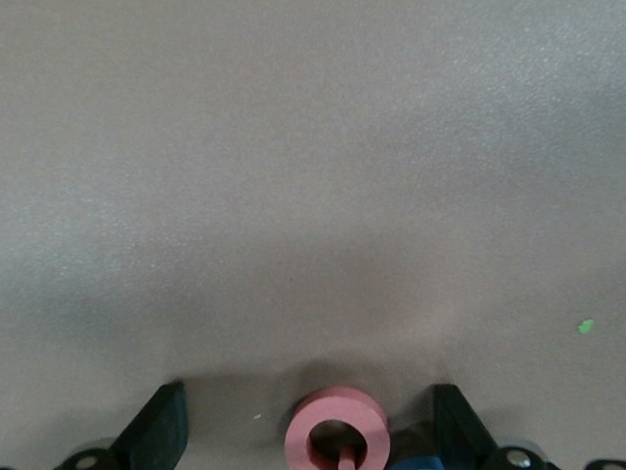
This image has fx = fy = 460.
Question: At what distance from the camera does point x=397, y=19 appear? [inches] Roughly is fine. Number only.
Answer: 5

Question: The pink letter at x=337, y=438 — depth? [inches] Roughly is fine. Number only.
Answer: 6

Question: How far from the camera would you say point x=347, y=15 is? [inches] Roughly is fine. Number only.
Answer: 5

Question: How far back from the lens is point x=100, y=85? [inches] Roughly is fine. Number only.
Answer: 6

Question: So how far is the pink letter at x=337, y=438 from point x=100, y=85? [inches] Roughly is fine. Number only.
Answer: 5

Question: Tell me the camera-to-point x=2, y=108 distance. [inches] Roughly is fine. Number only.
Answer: 6

